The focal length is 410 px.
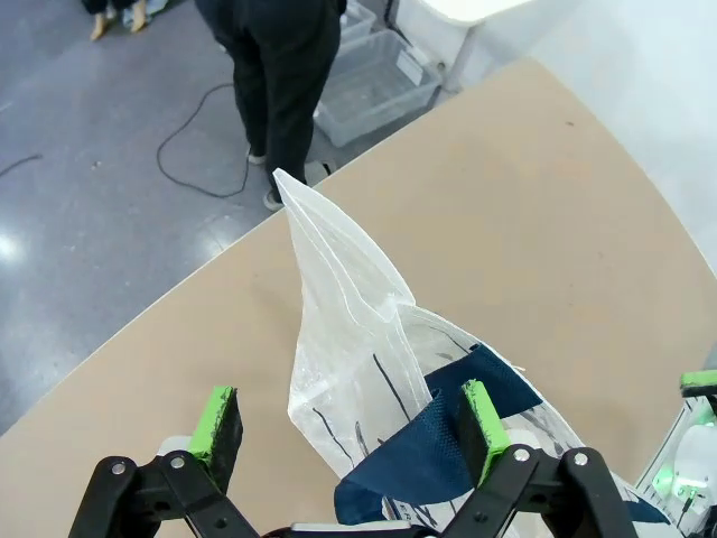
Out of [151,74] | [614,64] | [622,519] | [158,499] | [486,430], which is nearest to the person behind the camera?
[622,519]

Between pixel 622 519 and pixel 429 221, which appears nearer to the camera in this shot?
pixel 622 519

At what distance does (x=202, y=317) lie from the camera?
42.3cm

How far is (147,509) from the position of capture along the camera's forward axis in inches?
3.34

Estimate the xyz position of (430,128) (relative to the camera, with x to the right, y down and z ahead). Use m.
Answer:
(0.109, -0.204, 0.522)

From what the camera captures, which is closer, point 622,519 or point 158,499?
point 622,519

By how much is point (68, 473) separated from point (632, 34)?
1.455 meters

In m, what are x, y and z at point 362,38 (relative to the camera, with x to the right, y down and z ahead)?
(0.049, -1.003, 1.504)

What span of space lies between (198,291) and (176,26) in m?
1.918

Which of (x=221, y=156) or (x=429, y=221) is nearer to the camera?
(x=429, y=221)

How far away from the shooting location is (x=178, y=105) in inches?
59.42

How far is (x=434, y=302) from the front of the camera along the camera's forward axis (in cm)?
45.5

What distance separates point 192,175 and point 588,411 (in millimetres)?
1447

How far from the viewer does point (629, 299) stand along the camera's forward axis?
48.6 cm

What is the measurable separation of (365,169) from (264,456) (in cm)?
35.4

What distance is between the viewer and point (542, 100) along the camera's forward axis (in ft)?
1.858

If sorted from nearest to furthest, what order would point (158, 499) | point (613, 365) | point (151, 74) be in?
point (158, 499)
point (613, 365)
point (151, 74)

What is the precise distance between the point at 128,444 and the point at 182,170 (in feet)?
4.162

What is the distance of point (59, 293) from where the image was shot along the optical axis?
1.246m

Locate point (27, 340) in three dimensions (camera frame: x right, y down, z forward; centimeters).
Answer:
(-122.9, 23.7, 118.3)

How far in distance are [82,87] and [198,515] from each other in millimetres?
2133

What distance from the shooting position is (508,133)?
53.6 cm

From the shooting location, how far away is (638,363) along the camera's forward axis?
0.460 metres
